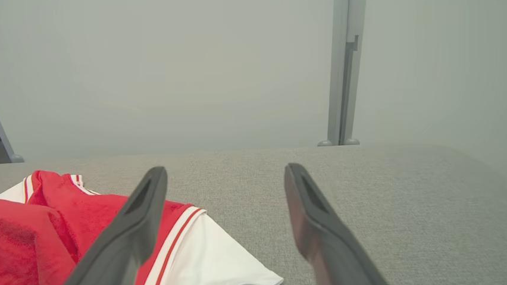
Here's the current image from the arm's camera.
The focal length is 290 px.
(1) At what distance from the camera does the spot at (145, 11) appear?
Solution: I'd say 67.8cm.
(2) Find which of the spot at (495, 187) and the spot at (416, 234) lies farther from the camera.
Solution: The spot at (495, 187), by depth.
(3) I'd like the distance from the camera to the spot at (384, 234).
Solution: It's roughly 30.3cm from the lens.
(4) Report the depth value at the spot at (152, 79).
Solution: The camera is 74.7cm from the spot at (152, 79).
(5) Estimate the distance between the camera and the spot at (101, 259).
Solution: 6.5cm from the camera.
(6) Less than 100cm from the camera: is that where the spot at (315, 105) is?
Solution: yes
